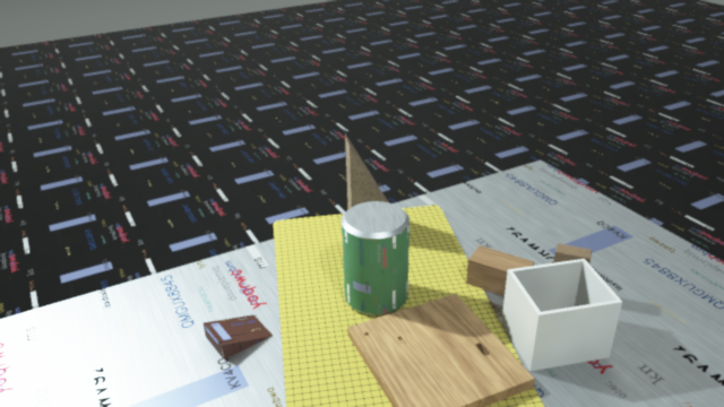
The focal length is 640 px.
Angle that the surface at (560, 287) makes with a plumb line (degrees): 0
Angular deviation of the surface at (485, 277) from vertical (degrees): 0
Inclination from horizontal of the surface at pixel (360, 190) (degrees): 90
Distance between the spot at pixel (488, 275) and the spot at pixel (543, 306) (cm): 7.3
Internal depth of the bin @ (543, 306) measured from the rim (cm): 6.9
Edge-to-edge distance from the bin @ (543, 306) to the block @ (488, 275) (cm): 2.8
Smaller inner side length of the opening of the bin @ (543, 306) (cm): 6.7
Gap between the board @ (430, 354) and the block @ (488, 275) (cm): 3.7
